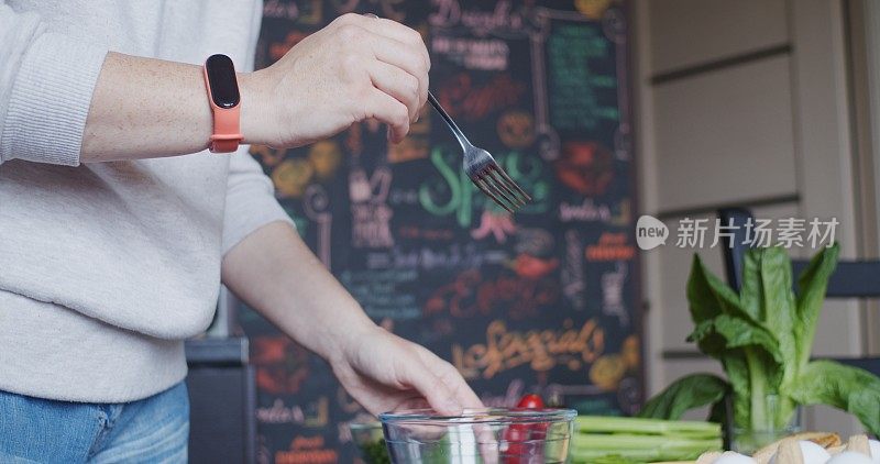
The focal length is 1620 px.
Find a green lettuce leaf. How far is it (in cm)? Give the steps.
Position in the image: (778, 304)
Opposite edges: (769, 249), (790, 377)
Apparent span = sqrt((790 - 769)**2 + (377 - 249)**2) = 130 px
Physical span ~ 13.3 cm
Distance from the camera = focal length * physical span / apparent span = 1620 * 13.3 / 130 = 165.7 cm
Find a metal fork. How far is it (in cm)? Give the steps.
Position in the image: (485, 168)
Opposite edges: (428, 92), (517, 208)
Apparent span = sqrt((517 - 428)**2 + (208 - 92)**2) = 146 px
Physical span ~ 11.5 cm
Distance from the camera = focal length * physical span / apparent span = 1620 * 11.5 / 146 = 127.6 cm
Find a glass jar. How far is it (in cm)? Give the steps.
Position in the image: (761, 432)
Opposite edges: (727, 437), (801, 416)
Apparent span = sqrt((801 - 727)**2 + (437 - 416)**2) = 77 px
Physical span ~ 7.0 cm
Distance from the camera = focal length * physical span / apparent span = 1620 * 7.0 / 77 = 147.3 cm
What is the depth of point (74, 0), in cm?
125.3
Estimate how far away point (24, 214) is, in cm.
121.7
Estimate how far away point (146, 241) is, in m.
1.287
